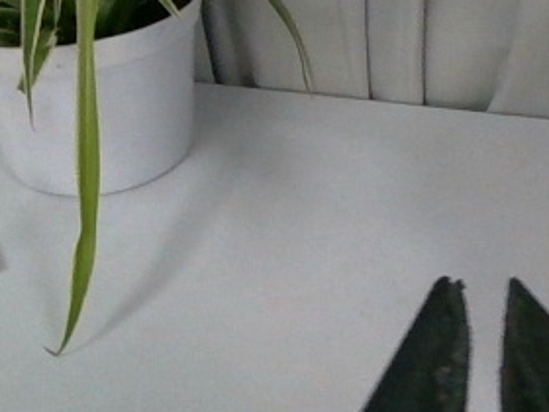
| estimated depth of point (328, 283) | 51.4 centimeters |
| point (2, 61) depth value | 51.8 centimeters |
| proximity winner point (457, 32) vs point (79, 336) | point (79, 336) |
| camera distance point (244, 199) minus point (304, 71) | -9.1 centimeters |
